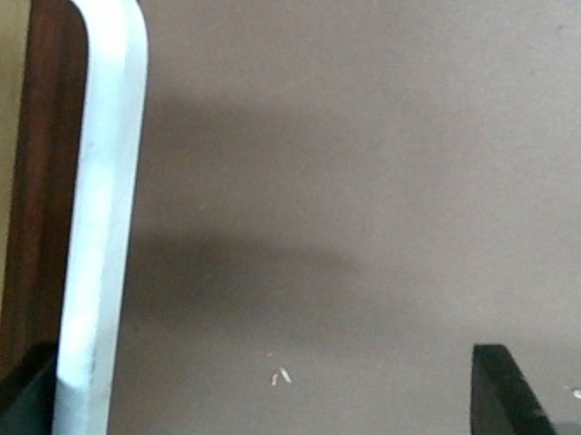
Is the white handle at (94, 241) rightward of where the gripper currently is? Answer yes or no. No.
Which way, up or down in its own camera frame, should the end effector shift to point directly at the white handle at (94, 241)? Up.
